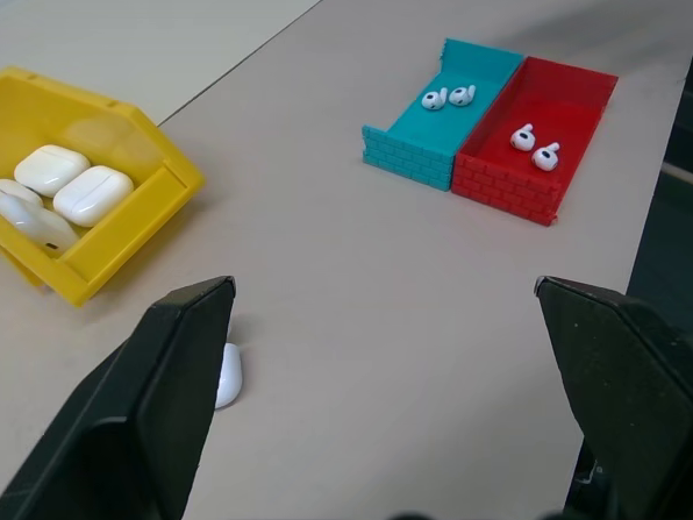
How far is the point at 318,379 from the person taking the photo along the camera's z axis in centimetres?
24.1

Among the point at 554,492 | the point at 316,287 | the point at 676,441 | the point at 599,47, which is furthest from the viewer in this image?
the point at 599,47

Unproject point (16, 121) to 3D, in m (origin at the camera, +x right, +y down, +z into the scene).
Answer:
(-0.241, -0.101, 0.332)

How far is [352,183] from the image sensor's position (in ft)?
1.08

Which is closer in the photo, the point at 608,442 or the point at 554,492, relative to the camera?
the point at 608,442

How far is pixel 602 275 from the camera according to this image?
26.7 cm

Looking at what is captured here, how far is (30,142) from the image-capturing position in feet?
1.12

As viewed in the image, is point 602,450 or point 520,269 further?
point 520,269

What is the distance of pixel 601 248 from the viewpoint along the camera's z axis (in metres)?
0.28

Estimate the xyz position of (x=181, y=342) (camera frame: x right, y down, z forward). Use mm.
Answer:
(-26, 13, 71)

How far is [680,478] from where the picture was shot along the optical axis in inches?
2.41

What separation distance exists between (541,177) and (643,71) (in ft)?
0.59

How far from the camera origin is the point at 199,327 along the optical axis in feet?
0.26

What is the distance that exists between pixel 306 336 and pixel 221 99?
255mm

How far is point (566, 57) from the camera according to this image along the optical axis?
0.41 meters

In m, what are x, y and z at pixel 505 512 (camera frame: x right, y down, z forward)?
(0.069, 0.111, 0.198)

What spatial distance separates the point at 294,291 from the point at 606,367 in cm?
21.3

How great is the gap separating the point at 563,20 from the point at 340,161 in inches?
11.68

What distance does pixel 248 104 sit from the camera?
0.40 metres

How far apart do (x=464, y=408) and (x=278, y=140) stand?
24.6cm

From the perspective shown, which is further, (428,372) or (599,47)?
(599,47)

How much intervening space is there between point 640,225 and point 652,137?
0.322 feet

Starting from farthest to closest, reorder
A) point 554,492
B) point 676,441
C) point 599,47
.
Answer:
point 599,47 > point 554,492 > point 676,441
